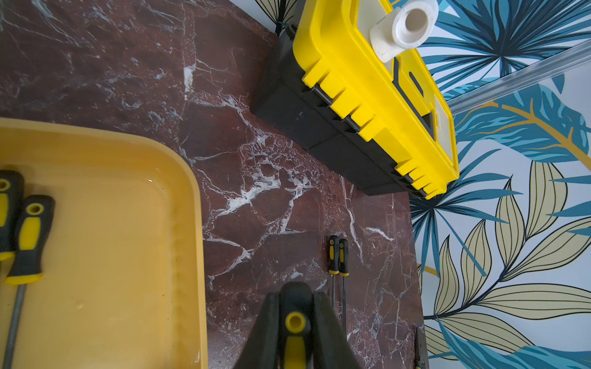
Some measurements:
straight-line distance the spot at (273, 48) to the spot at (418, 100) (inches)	10
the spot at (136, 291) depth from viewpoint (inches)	8
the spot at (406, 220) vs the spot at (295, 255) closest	spot at (295, 255)
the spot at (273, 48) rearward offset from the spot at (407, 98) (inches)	3
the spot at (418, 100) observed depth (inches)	12
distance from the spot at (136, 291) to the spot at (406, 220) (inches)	25
